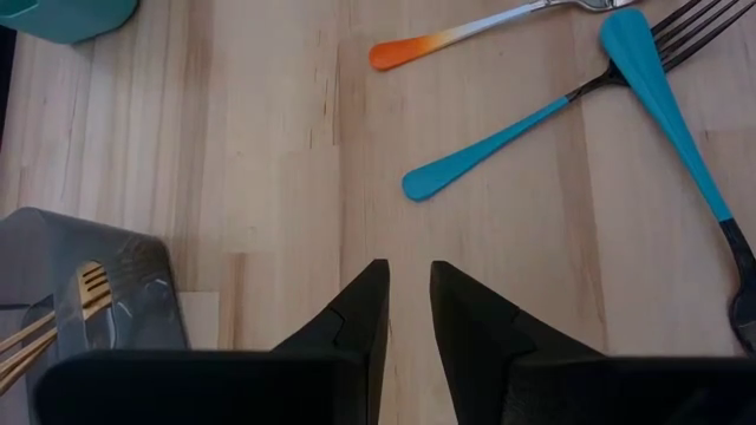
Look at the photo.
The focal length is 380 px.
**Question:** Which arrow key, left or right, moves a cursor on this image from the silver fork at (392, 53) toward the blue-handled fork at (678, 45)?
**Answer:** right

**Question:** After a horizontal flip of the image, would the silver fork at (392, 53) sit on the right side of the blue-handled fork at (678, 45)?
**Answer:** yes

